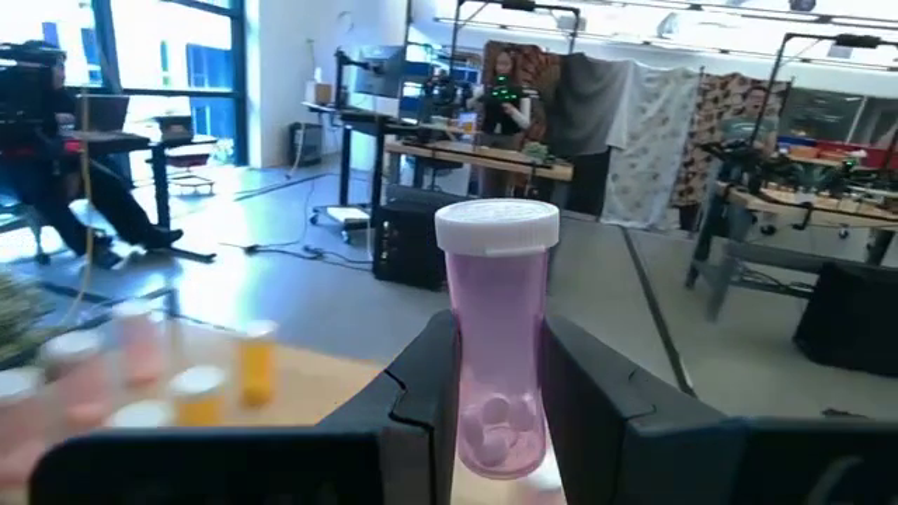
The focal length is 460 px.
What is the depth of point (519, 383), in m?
0.102
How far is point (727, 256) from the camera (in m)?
2.981
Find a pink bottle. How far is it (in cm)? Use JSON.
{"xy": [497, 233], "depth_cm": 8.8}
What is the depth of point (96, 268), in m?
2.690
